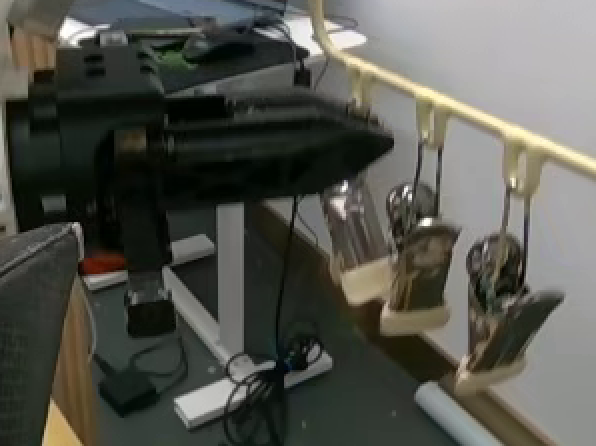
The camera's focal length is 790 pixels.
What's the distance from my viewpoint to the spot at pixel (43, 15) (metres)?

0.204 m

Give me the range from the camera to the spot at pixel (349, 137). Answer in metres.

0.225 m

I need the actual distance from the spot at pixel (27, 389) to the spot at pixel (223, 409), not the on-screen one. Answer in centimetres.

120.2 cm

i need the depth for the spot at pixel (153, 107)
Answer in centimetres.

21.5 cm

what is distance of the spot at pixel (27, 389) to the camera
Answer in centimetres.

8.6 cm

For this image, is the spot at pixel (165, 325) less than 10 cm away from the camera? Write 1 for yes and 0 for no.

0

